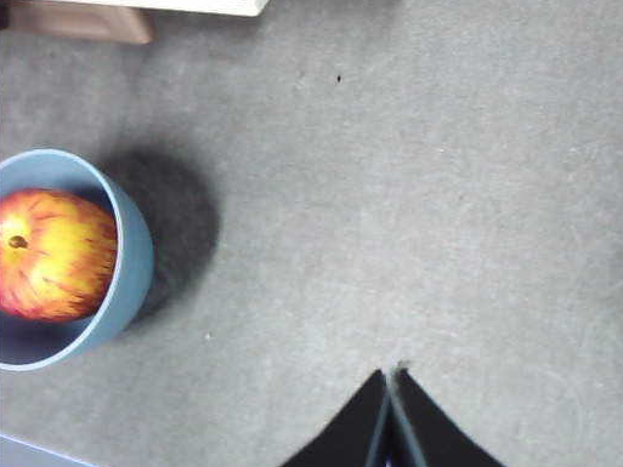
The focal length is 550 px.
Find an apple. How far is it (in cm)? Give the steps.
Pixel: (57, 241)
Edge pixels: (55, 191), (55, 320)
Apparent span = 320 - 191 = 129 px
Actual span ≈ 7.1 cm
Depth = focal length × actual span / apparent span = 550 × 7.1 / 129 = 30.3 cm
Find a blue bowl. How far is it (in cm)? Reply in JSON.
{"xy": [27, 345], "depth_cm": 31.3}
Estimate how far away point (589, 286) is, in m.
0.275
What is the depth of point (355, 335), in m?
0.302
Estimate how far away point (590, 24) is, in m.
0.291
